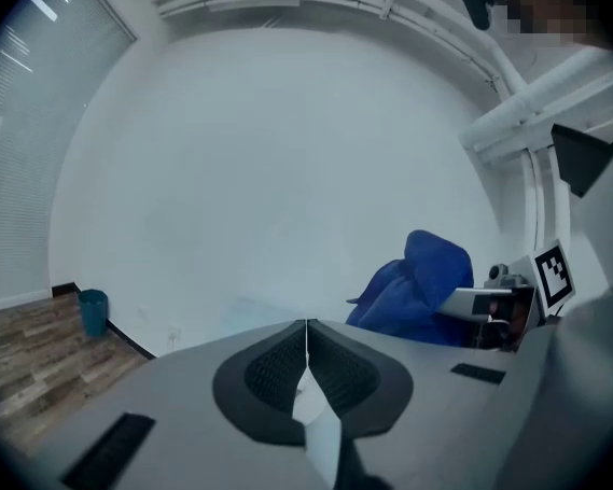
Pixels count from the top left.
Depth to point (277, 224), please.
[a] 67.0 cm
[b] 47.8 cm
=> a
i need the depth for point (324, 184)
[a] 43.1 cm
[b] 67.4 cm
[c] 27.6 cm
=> b
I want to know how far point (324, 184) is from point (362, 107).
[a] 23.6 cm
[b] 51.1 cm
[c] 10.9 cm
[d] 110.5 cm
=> b
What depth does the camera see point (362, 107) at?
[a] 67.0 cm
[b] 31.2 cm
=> a
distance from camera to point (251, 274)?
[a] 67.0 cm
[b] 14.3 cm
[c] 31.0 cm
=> a
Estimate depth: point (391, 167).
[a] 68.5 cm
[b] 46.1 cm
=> a
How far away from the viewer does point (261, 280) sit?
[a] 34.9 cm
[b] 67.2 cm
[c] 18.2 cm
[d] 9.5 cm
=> b
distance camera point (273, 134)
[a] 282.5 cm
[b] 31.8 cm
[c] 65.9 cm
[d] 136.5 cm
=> c
